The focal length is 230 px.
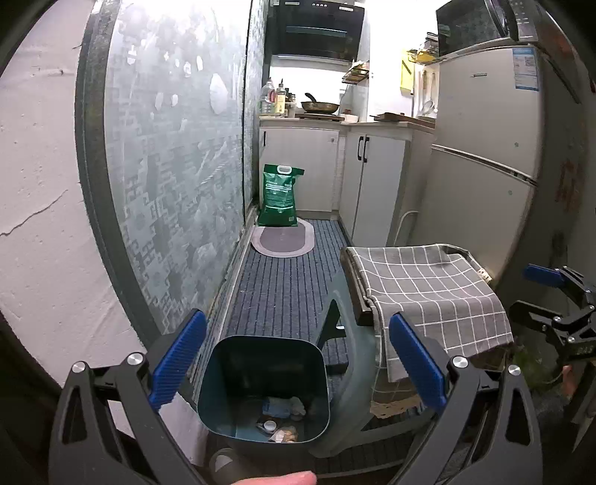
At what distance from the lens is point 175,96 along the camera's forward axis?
0.342 metres

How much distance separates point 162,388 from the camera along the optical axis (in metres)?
0.060

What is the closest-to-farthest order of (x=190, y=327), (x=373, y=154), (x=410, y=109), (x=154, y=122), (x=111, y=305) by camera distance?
(x=190, y=327) < (x=111, y=305) < (x=154, y=122) < (x=373, y=154) < (x=410, y=109)

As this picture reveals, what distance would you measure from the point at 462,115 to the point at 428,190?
27.7 centimetres

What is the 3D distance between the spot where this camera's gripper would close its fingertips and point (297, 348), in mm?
361

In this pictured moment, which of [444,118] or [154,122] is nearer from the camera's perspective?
[154,122]

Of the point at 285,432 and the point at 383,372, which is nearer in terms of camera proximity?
the point at 383,372

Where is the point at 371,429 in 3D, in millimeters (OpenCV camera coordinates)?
(159, 379, 345)

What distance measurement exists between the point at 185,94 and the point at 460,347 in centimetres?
69.0

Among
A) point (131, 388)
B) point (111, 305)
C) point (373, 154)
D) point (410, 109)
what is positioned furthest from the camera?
point (410, 109)

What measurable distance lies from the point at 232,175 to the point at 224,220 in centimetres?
21.0

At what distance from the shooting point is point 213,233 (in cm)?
70.8

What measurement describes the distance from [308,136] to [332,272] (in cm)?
91.0

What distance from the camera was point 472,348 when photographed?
0.771ft

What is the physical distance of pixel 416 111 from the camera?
118.5 cm

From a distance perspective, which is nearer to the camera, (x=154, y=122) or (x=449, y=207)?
(x=154, y=122)

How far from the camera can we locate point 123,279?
25.8cm

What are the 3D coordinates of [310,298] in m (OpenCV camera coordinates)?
(0.065, 0.219, 0.962)

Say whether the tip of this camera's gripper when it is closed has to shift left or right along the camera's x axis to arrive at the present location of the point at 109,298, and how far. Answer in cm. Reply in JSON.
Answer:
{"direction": "left", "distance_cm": 21.1}

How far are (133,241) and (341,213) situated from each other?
141.2 cm

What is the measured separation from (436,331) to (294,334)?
606 mm

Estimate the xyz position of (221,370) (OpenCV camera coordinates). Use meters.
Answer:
(-0.162, 0.268, 0.430)

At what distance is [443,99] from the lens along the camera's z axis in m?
0.468

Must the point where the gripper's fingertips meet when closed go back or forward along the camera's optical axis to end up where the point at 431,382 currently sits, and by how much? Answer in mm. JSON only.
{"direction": "back", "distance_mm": 69}

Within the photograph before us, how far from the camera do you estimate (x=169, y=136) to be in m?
0.363

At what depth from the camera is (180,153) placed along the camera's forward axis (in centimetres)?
42.2

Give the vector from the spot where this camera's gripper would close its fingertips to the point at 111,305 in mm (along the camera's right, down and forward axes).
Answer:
(-211, 32, 62)
